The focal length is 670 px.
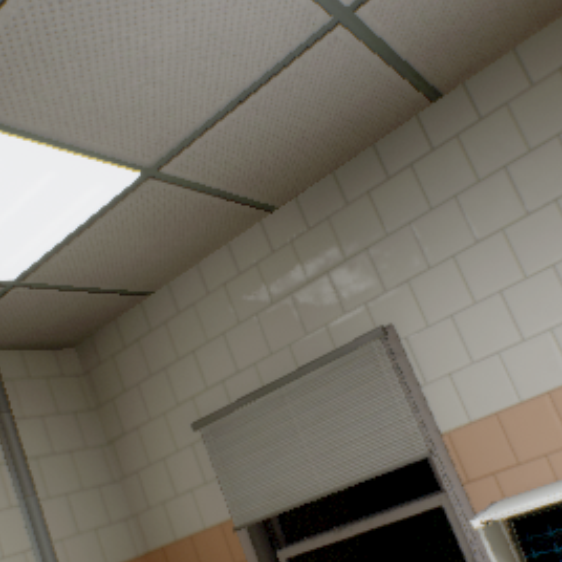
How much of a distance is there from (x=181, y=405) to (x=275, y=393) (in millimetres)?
742

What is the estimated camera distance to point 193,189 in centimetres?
318

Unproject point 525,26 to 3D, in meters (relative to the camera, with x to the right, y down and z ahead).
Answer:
(1.03, -1.05, 2.96)

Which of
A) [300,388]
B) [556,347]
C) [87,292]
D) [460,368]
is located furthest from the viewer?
[87,292]

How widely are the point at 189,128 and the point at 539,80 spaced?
1.55 metres

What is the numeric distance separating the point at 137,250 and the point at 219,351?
77 centimetres

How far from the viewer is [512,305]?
9.91 feet

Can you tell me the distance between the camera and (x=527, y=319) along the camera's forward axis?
2980 millimetres

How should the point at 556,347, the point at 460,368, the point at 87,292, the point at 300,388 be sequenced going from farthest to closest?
the point at 87,292 > the point at 300,388 > the point at 460,368 > the point at 556,347

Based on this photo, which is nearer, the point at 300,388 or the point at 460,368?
the point at 460,368

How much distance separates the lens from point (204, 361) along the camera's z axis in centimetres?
394

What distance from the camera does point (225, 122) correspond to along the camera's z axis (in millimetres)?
2764

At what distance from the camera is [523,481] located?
2.92 m

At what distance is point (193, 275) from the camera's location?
158 inches

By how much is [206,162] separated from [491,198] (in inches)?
51.0

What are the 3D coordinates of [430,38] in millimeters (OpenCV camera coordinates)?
(594, -932, 2778)

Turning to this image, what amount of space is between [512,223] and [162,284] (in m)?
2.04

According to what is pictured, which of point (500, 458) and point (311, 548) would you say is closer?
point (500, 458)

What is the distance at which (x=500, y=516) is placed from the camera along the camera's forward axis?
7.57 ft

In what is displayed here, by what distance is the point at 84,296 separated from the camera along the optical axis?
150 inches

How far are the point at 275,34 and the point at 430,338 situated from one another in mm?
1562

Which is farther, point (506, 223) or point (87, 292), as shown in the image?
point (87, 292)

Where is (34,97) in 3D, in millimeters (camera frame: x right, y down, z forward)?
(-780, -563, 2227)
